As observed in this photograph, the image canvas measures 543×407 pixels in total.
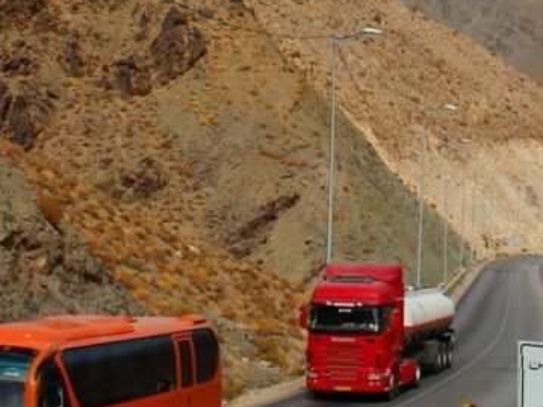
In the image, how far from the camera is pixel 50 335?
16.5 m

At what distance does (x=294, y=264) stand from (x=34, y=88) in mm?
24643

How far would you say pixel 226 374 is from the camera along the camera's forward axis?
106 ft

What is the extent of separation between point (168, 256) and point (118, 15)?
38471 mm

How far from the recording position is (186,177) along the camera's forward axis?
213ft

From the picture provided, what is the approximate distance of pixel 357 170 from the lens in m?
72.5

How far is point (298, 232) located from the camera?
58.7 m

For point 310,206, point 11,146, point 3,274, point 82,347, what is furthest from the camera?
point 310,206

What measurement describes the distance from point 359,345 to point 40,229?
33.1ft

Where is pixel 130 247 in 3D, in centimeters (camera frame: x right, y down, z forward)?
(-549, 171, 4145)

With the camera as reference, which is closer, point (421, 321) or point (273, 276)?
point (421, 321)

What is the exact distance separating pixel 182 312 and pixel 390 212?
3624 cm

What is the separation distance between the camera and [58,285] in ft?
101

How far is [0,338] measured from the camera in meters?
16.3

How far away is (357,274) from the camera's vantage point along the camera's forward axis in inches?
1217

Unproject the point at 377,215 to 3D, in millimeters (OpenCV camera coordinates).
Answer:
(6695, 769, 67545)

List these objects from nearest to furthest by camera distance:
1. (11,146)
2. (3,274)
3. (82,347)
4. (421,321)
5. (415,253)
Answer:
1. (82,347)
2. (3,274)
3. (421,321)
4. (11,146)
5. (415,253)

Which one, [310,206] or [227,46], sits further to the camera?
[227,46]

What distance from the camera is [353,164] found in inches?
2854

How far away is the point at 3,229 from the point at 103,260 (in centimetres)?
908

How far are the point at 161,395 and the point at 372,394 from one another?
1357 centimetres

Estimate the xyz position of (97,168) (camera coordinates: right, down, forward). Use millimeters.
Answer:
(-10809, -2163, 66056)

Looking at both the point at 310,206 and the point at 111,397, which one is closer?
the point at 111,397
